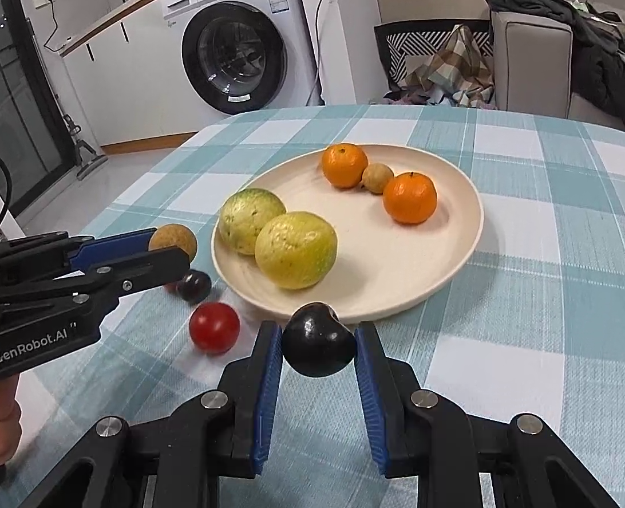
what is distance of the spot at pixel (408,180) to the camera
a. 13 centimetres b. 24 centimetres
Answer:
b
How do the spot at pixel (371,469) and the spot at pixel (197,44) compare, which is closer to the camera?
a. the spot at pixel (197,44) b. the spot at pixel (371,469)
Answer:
b
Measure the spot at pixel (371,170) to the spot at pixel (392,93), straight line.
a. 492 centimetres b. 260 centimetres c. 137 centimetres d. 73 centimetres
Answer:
c
